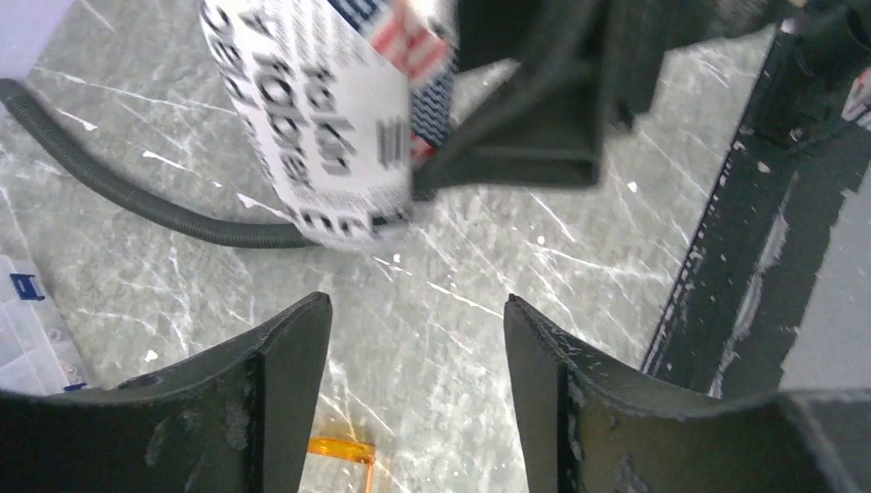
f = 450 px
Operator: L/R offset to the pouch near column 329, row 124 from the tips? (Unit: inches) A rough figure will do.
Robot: Left: 1in.
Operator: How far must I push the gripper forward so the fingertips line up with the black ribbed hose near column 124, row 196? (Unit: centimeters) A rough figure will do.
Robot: Around 23cm.
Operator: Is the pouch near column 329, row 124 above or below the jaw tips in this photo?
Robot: Above.
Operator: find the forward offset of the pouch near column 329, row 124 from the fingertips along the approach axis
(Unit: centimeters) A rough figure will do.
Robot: Around 4cm.
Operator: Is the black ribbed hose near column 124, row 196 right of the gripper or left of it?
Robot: Left.
